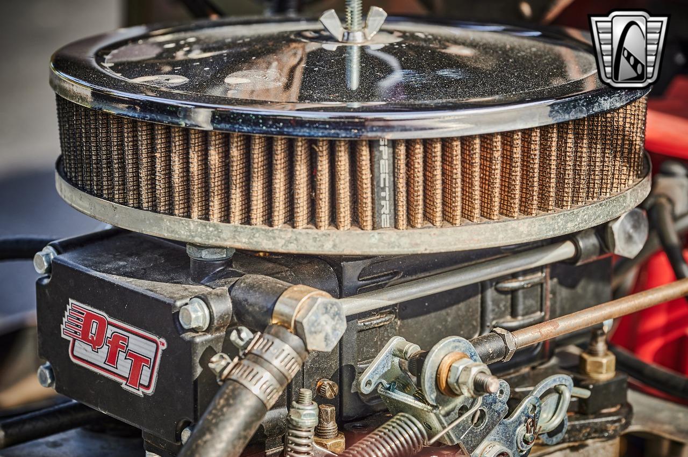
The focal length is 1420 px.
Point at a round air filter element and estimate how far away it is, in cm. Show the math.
Position in the image: (344, 134)
Endpoints: (59, 122), (641, 142)
Span in pixels = √((641 - 59)² + (142 - 122)²) = 582 px
Actual span ≈ 25.4 cm
Depth = focal length × actual span / span in pixels = 1420 × 25.4 / 582 = 62.0 cm
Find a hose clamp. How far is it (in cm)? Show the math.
Position in the image: (277, 354)
Endpoints: (253, 339), (300, 369)
Span in pixels = √((300 - 253)² + (369 - 339)²) = 56 px
Actual span ≈ 2.3 cm
Depth = focal length × actual span / span in pixels = 1420 × 2.3 / 56 = 58.3 cm
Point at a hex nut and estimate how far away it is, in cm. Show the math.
Position in the image: (321, 323)
Endpoints: (316, 350), (324, 297)
Span in pixels = √((324 - 316)² + (350 - 297)²) = 54 px
Actual span ≈ 2.2 cm
Depth = focal length × actual span / span in pixels = 1420 × 2.2 / 54 = 57.9 cm
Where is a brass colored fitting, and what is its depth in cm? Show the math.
Position in the image: (597, 358)
Endpoints: (596, 329), (600, 380)
Span in pixels = √((600 - 596)² + (380 - 329)²) = 51 px
Actual span ≈ 2.6 cm
Depth = focal length × actual span / span in pixels = 1420 × 2.6 / 51 = 72.4 cm
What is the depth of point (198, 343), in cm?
58.9
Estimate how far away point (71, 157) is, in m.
0.664
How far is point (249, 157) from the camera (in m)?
0.607
